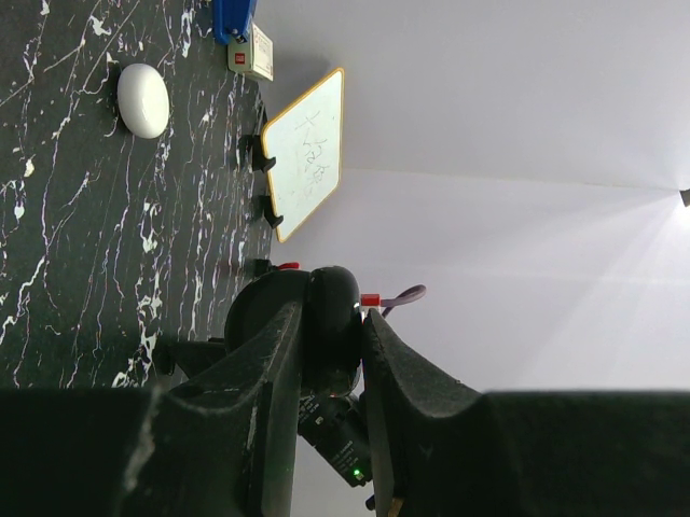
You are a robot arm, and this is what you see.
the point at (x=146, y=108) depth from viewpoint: 0.284 metres
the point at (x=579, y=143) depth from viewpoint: 0.865 metres
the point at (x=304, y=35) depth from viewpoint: 0.654 metres
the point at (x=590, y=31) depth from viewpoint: 0.626 metres
